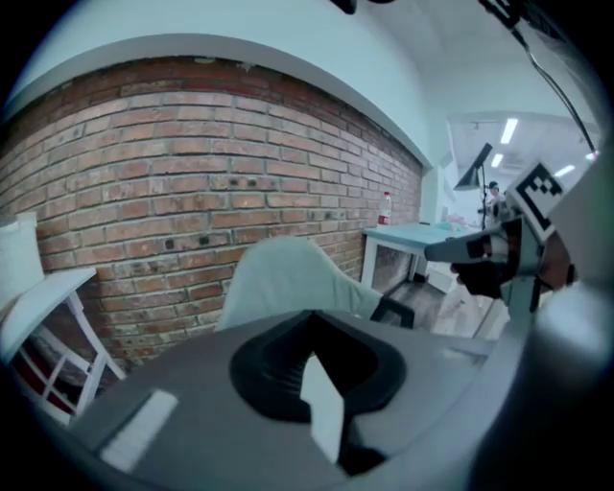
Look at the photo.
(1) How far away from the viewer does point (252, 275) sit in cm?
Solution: 35.4
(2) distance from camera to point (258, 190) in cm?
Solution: 46.1
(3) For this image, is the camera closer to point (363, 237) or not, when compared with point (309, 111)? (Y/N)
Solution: N
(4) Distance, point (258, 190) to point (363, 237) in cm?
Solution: 65.0
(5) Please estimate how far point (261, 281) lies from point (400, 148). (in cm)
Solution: 139.3
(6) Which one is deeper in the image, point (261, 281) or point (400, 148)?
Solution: point (400, 148)
